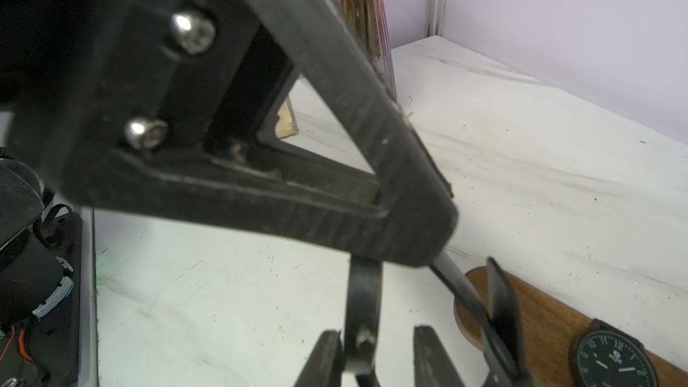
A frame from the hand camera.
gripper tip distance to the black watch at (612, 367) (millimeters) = 165
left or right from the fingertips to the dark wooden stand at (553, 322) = right
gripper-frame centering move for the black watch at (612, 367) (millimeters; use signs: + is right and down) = 130, 88
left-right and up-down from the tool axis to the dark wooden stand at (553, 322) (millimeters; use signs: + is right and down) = 111, 88
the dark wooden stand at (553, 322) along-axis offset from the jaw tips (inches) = 3.1
